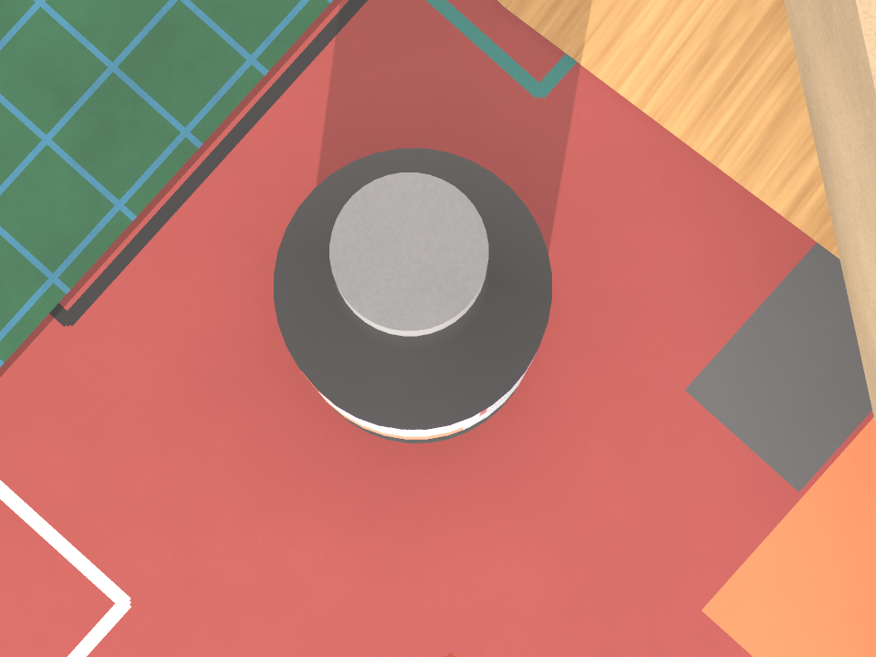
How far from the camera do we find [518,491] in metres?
0.883

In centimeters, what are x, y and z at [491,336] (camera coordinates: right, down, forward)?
(1.1, 0.2, 72.0)

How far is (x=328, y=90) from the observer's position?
889 millimetres

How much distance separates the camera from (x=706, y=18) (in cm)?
88.9

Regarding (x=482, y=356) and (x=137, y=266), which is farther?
(x=137, y=266)

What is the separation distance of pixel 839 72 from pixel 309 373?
6.23 inches

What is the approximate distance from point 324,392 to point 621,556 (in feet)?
0.524

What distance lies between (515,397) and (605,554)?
46mm

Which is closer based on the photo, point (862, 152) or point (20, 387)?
point (862, 152)

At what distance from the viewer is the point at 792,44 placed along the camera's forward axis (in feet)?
2.915

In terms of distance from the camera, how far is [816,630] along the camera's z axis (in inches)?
34.67

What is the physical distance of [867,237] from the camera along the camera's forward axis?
2.715 feet

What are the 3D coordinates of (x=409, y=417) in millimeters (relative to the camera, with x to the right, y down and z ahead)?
(-6, 19, 741)

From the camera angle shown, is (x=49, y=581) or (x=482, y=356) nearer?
(x=482, y=356)

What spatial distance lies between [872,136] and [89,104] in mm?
1014

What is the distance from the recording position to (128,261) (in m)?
0.886

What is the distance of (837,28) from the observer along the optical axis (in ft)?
2.643
